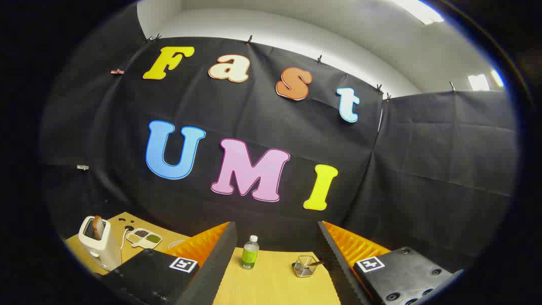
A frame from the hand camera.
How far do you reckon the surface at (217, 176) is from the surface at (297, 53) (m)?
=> 0.98 m
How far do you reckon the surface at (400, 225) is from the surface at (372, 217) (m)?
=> 0.21 m
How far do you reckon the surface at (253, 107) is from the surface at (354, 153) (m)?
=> 0.66 m
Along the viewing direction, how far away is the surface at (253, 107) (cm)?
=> 81 cm
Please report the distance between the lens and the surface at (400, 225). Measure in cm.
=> 59 cm
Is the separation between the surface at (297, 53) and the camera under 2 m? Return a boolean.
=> True
